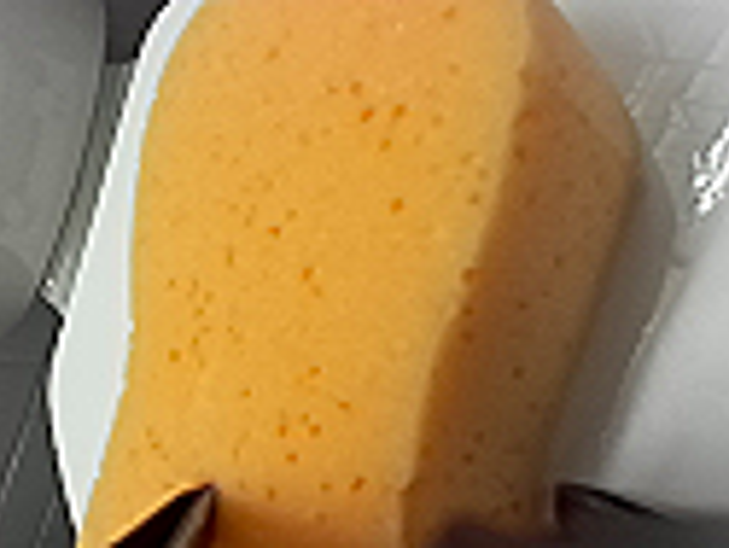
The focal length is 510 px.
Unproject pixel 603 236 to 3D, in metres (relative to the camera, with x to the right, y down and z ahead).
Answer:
(0.050, -0.008, 0.115)

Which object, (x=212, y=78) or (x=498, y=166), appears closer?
(x=498, y=166)

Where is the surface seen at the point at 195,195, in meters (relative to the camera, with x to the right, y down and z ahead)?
(-0.044, -0.021, 0.129)

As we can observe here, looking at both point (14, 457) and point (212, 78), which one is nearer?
point (212, 78)

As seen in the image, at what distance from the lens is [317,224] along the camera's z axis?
10.4 cm

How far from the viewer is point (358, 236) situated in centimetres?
9.8

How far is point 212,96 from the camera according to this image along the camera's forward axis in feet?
0.422

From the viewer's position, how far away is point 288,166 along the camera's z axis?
11.1 centimetres

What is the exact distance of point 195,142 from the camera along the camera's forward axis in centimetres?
13.1

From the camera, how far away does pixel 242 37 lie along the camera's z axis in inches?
4.87

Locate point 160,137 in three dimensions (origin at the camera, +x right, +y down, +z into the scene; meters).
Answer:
(-0.059, -0.040, 0.141)

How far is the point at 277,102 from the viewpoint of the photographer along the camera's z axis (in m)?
0.115

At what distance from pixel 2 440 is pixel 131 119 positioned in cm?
55.9

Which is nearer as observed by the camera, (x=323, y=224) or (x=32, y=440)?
(x=323, y=224)

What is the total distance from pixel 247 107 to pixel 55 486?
828 mm

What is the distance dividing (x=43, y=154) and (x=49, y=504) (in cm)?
65.9

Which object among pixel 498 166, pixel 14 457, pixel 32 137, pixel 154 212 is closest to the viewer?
pixel 498 166

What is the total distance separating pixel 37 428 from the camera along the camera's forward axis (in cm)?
66.0

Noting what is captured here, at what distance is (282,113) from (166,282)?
54 millimetres

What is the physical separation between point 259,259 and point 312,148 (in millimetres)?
27

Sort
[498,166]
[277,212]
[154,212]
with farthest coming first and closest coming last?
[154,212] > [277,212] > [498,166]

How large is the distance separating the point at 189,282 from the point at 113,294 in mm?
230

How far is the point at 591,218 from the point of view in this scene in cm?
11.0
